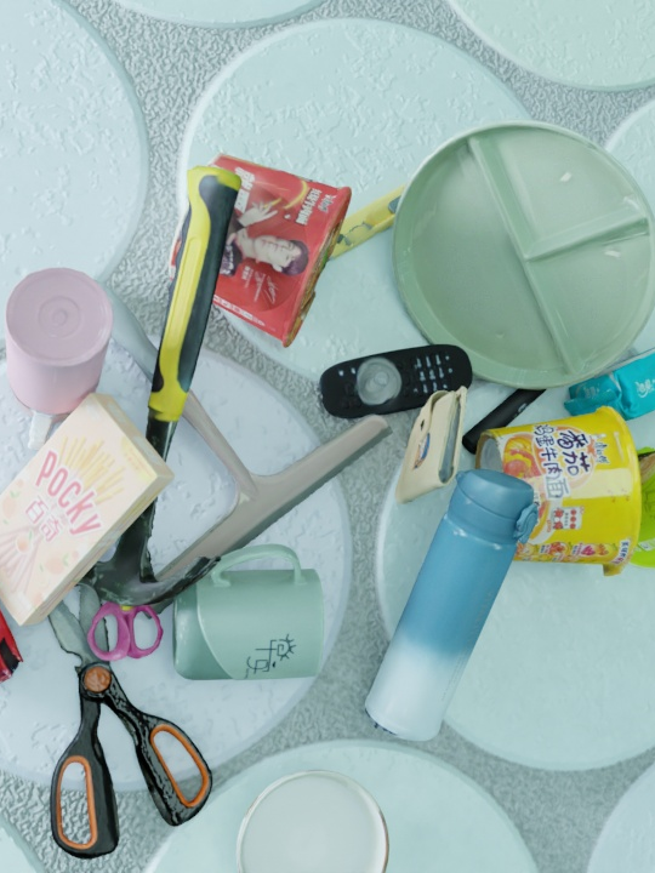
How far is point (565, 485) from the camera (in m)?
0.873
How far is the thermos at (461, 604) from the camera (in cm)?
85.7
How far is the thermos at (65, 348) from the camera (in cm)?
77.8
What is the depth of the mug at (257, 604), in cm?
83.9
